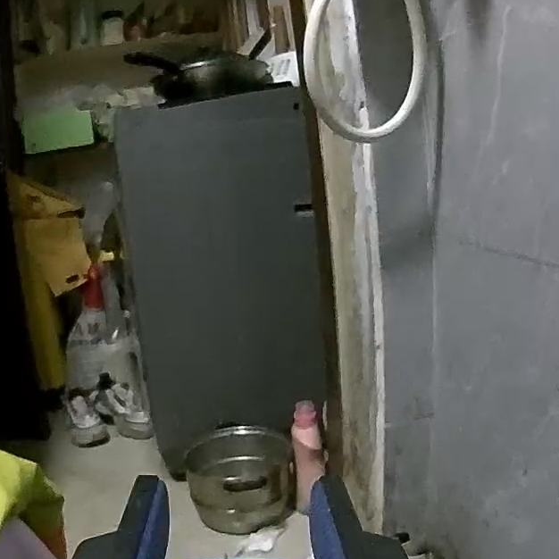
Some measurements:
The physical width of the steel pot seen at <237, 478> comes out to 222mm.
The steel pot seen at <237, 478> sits 1048mm from the camera.
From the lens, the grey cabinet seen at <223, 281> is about 1157mm away.
